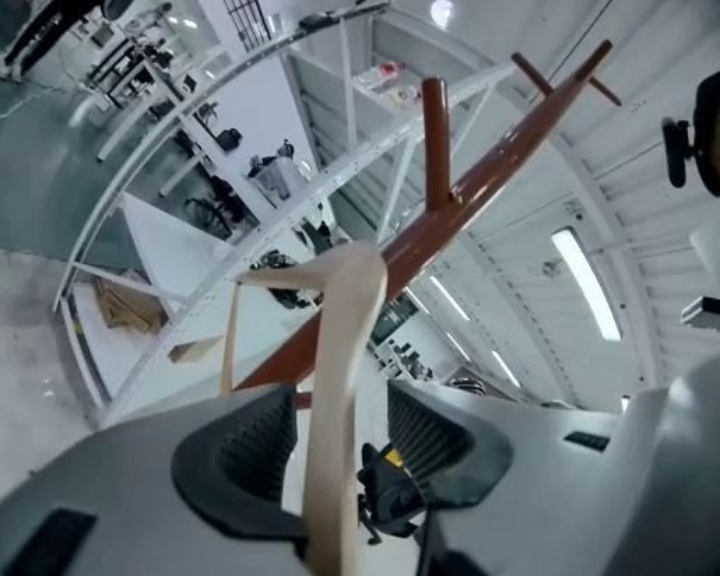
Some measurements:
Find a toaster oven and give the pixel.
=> I can't find the toaster oven in this picture.
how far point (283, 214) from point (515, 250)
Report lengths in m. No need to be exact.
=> Between point (283, 214) and point (515, 250), the distance is 3.2 m.
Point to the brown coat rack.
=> (504, 158)
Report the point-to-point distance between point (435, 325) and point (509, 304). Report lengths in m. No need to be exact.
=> Measured in 3D, the distance from point (435, 325) to point (509, 304) is 2.1 m.
